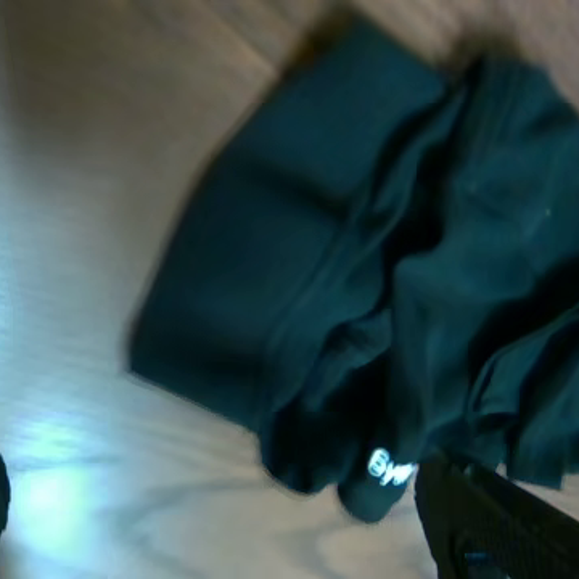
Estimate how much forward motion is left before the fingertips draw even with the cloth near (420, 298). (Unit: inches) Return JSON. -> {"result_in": 5.4}
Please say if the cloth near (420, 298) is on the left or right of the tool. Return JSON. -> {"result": "right"}
